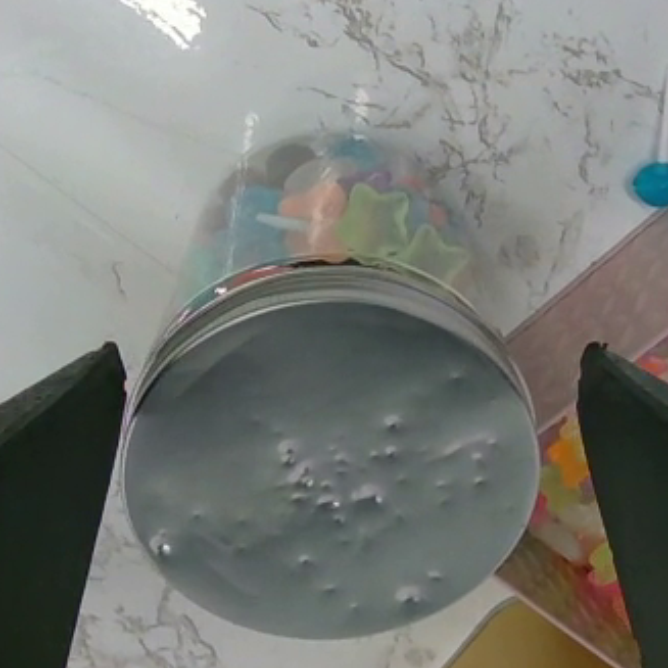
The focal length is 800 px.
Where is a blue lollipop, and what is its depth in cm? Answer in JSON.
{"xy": [660, 184], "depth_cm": 23.8}
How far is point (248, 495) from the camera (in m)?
0.163
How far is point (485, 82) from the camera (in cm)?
23.2
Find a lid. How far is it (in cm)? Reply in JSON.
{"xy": [329, 468], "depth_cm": 16.2}
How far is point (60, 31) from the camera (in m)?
0.221
